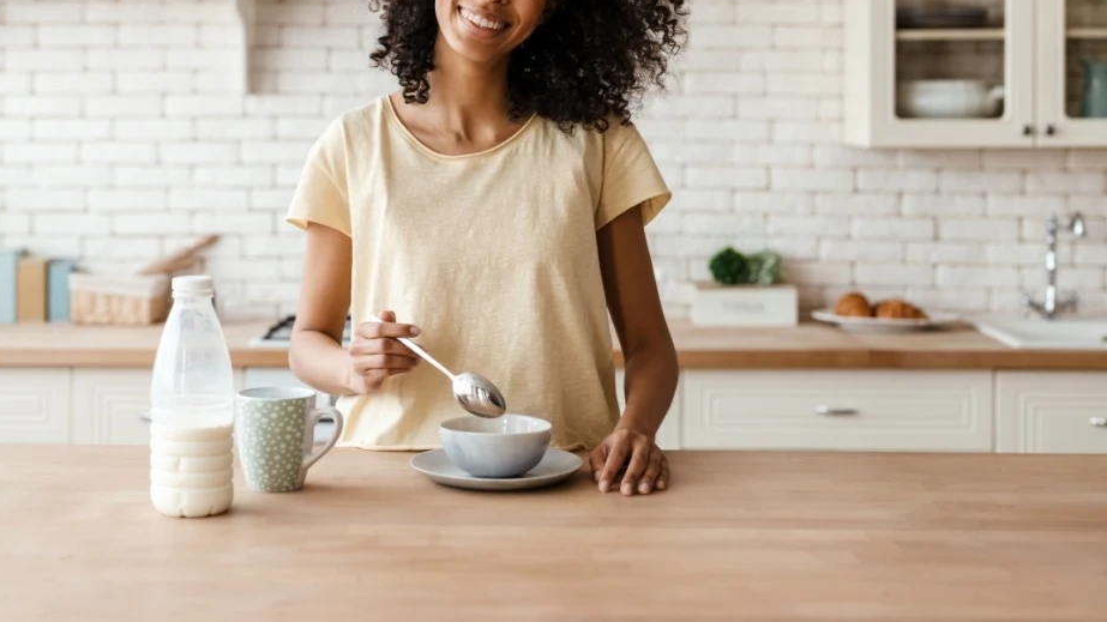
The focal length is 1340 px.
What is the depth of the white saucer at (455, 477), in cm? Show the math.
Opposite edges: (411, 467), (583, 465)
True size ≈ 23.0 cm
Size in the image = √((583 − 411)² + (467 − 465)²) = 172 px
Distance = focal length × true size ÷ size in the image = 1340 × 23.0 ÷ 172 = 179.2 cm
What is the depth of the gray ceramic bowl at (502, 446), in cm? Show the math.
Opposite edges: (439, 440), (551, 440)
True size ≈ 14.6 cm
Size in the image = 551 − 439 = 112 px
Distance = focal length × true size ÷ size in the image = 1340 × 14.6 ÷ 112 = 174.7 cm
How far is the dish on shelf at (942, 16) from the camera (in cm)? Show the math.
Opposite edges: (895, 17), (989, 17)
True size ≈ 26.8 cm
Size in the image = 989 − 895 = 94 px
Distance = focal length × true size ÷ size in the image = 1340 × 26.8 ÷ 94 = 382.0 cm
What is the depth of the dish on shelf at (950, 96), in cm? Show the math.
Opposite edges: (897, 98), (1004, 98)
True size ≈ 30.3 cm
Size in the image = 1004 − 897 = 107 px
Distance = focal length × true size ÷ size in the image = 1340 × 30.3 ÷ 107 = 379.5 cm
